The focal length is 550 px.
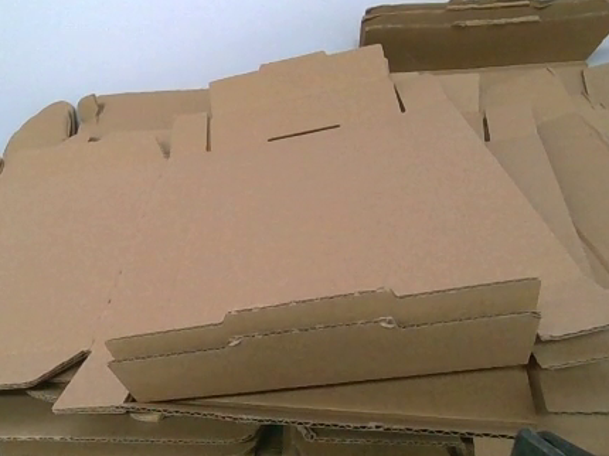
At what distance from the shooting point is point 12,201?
0.342 m

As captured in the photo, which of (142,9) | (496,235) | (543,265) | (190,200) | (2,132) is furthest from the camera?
(2,132)

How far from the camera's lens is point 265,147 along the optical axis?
36.9cm

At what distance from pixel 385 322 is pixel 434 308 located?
14 millimetres

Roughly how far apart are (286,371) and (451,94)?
0.897ft

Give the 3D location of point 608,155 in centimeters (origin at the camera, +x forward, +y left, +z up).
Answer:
(34.7, -17.7, 4.2)

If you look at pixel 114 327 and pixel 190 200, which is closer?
pixel 114 327

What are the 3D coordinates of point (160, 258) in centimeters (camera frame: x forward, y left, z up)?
(26.8, 7.1, -1.5)

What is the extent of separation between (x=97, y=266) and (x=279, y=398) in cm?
13.9

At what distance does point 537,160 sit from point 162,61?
30.0 centimetres

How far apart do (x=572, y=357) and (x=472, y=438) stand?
0.040m

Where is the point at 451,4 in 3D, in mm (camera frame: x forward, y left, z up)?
(421, -104, 160)

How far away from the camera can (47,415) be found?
0.191 m

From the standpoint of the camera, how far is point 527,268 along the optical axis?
0.215 meters

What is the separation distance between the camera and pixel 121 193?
0.340 m

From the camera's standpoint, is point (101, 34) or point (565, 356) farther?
point (101, 34)

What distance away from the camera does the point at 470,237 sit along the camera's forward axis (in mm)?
241

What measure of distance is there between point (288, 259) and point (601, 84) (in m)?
0.340

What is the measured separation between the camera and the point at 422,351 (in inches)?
6.60

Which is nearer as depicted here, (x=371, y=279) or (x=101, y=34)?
(x=371, y=279)

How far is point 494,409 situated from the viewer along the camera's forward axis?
0.566 ft

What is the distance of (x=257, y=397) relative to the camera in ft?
0.578

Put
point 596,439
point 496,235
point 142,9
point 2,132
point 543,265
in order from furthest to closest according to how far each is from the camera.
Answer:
point 2,132 > point 142,9 > point 496,235 > point 543,265 > point 596,439
